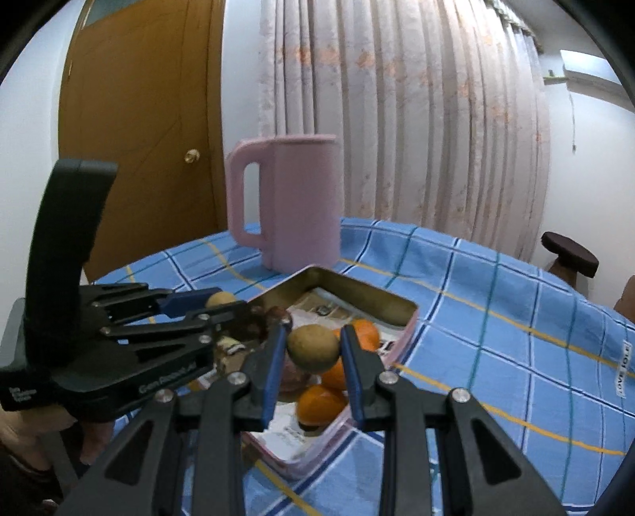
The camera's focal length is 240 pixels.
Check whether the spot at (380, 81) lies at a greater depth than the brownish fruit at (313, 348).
Yes
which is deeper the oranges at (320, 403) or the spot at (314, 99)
The spot at (314, 99) is deeper.
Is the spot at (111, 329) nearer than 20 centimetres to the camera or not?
Yes
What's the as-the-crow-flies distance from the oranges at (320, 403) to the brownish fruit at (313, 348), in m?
That's roughly 0.074 metres.
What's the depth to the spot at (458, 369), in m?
Around 0.202 metres.
